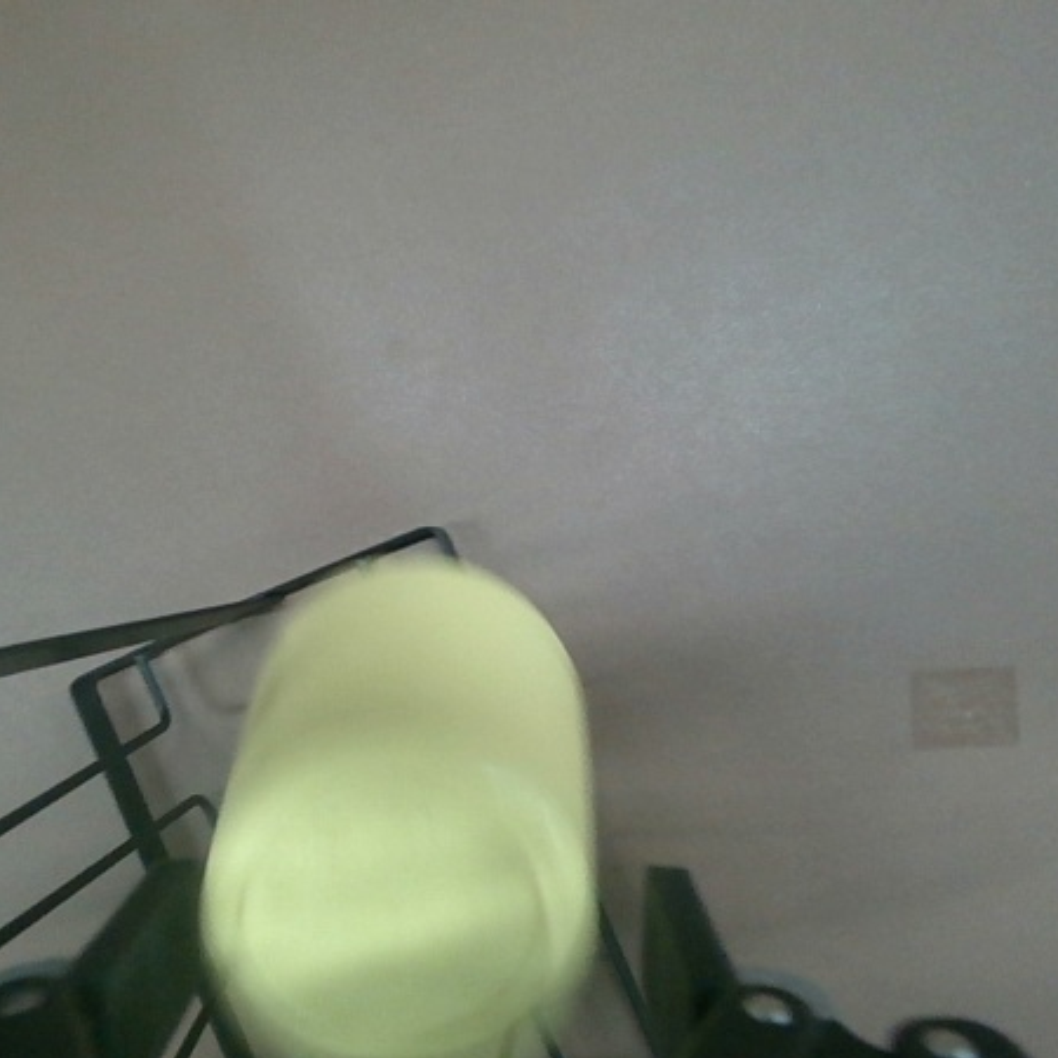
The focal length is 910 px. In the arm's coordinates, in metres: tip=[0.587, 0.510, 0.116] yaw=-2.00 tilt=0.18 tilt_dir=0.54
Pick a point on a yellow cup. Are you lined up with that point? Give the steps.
Yellow cup: at (400, 906)
Going straight down, the gripper lands at: (428, 899)
Gap right in the picture: about 0.004 m
Gap up in the picture: about 0.013 m
Picture right, in the arm's axes = (cos(yaw), sin(yaw)) = (cos(-2.00), sin(-2.00)) = (-0.416, -0.909)
Picture up, in the arm's axes = (-sin(yaw), cos(yaw)) = (0.909, -0.416)
Move = gap right * picture right + gap up * picture up = 0.004 * (-0.416, -0.909) + 0.013 * (0.909, -0.416) = (0.010, -0.009) m
Goal = tip + move = (0.587, 0.510) + (0.010, -0.009) = (0.597, 0.501) m
Distance to move = sqrt(0.010^2 + (-0.009)^2) = 0.013 m
Lined up (within 0.02 m)? 0.013 < 0.02, so yes
